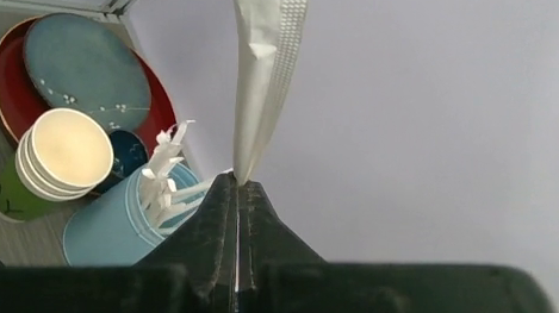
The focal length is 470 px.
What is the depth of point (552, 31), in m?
0.54
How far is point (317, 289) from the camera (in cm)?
3.3
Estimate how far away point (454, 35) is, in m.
0.59
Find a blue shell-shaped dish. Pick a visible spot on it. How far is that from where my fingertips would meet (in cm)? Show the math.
Where the fingertips would meet: at (237, 190), depth ≈ 14.9 cm
Blue shell-shaped dish: at (84, 69), depth ≈ 70.5 cm
Forward = object depth - fingertip depth = 70.5 - 14.9 = 55.6 cm
Right of the fingertips ≈ -24.3 cm
Down from the fingertips ≈ -11.5 cm
Total distance = √(forward² + right² + down²) = √(55.6² + (-24.3)² + (-11.5)²) = 61.8 cm
